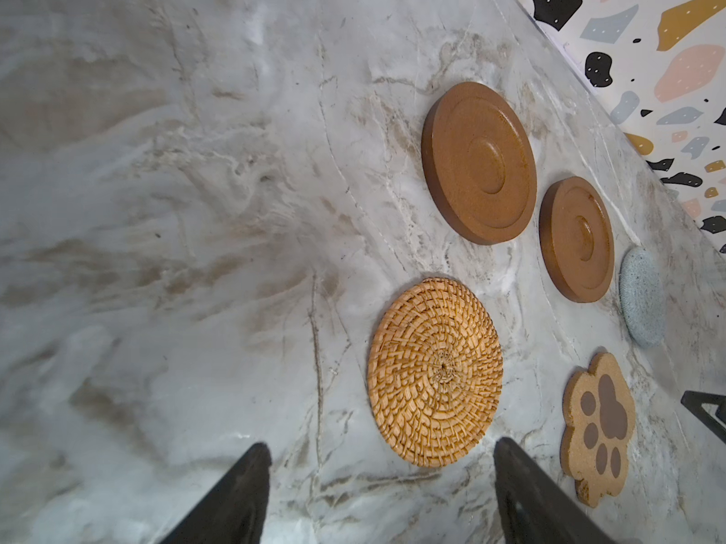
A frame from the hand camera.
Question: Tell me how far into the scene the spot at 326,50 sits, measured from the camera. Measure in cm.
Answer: 17.8 cm

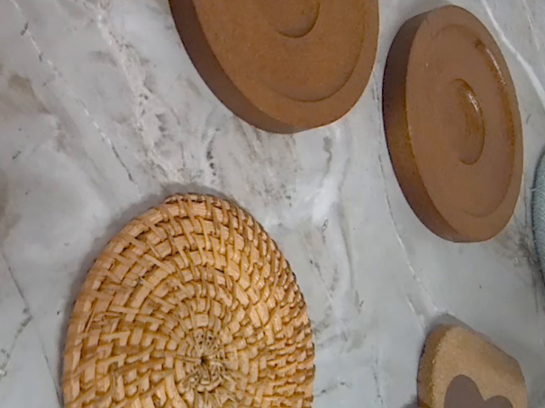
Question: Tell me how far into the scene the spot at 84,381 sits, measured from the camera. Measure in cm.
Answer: 15.6 cm

